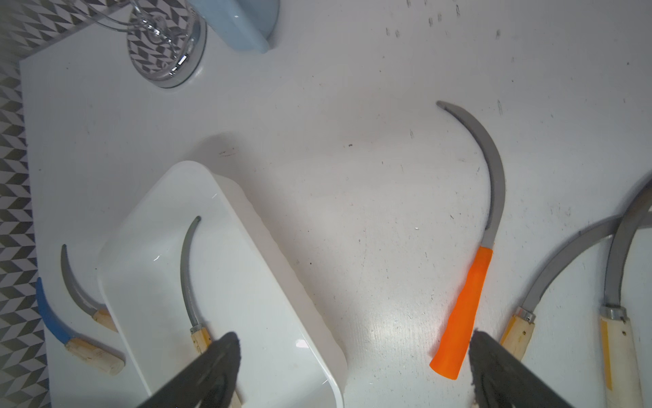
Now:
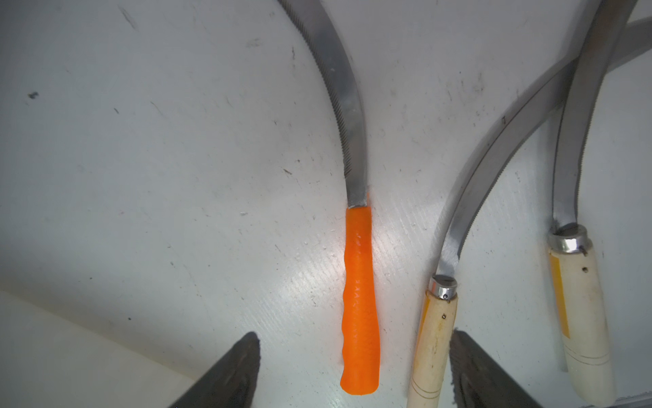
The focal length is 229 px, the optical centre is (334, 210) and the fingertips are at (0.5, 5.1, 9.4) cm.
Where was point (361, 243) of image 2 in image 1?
[480, 270]
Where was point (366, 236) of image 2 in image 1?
[484, 266]
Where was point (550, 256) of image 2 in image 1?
[601, 321]
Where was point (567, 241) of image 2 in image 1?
[612, 311]
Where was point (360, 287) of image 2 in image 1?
[470, 296]
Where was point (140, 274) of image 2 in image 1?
[337, 239]
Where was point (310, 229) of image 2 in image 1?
[450, 251]
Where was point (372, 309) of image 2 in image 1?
[472, 314]
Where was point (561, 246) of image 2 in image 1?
[609, 313]
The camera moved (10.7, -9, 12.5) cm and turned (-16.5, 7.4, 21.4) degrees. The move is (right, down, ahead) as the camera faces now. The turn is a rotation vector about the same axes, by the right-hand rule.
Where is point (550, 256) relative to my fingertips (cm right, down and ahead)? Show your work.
Same point in image 1: (601, 321)
Lens distortion: small, but non-square pixels can throw off triangulation
Depth ≈ 13.8 cm
Right of the camera ≈ 13.1 cm
Down from the camera ≈ 2.6 cm
Offset = (right, down, depth) − fingertips = (13.1, 2.6, 13.8) − (0.5, 5.1, 9.4) = (12.6, -2.5, 4.4) cm
Between the fingers? no
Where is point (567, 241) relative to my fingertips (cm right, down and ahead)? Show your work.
Same point in image 1: (612, 311)
Lens distortion: small, but non-square pixels can throw off triangulation
Depth ≈ 12.8 cm
Right of the camera ≈ 13.1 cm
Down from the camera ≈ 1.6 cm
Offset = (right, down, depth) − fingertips = (13.1, 1.6, 12.8) − (0.5, 5.1, 9.4) = (12.6, -3.5, 3.4) cm
Between the fingers? no
